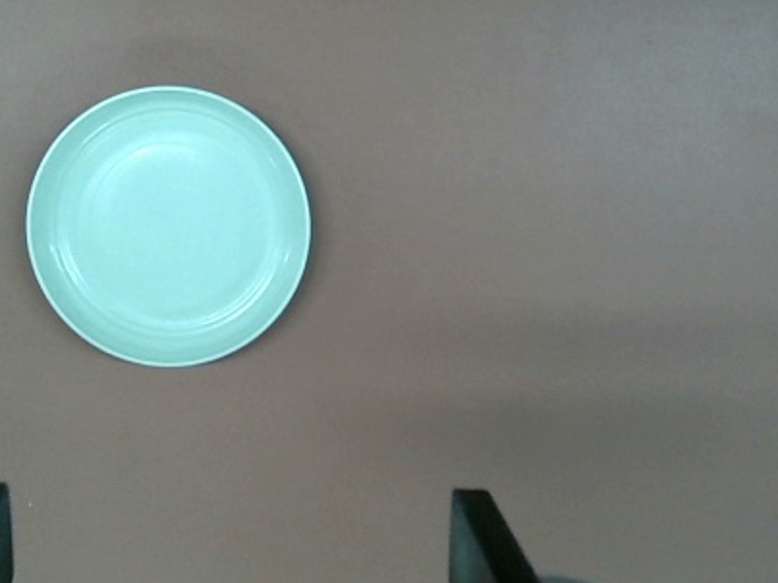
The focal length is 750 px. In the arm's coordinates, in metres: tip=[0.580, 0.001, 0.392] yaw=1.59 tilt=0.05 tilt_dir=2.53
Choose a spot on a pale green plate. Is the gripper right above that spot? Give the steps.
Pale green plate: at (168, 230)
Going straight down, the gripper lands at: (252, 273)
Error right in the picture ≈ -0.060 m
Error up in the picture ≈ 0.033 m
Picture right, in the arm's axes = (cos(yaw), sin(yaw)) = (cos(1.59), sin(1.59)) = (-0.019, 1.000)
Picture up, in the arm's axes = (-sin(yaw), cos(yaw)) = (-1.000, -0.019)
Move = error right × picture right + error up × picture up = -0.060 × (-0.019, 1.000) + 0.033 × (-1.000, -0.019) = (-0.032, -0.061) m
New position = tip + move = (0.580, 0.001) + (-0.032, -0.061) = (0.548, -0.060) m
Distance to move = √((-0.032)² + (-0.061)²) = 0.069 m
Lined up (within 0.02 m)? 0.069 ≥ 0.02, so no
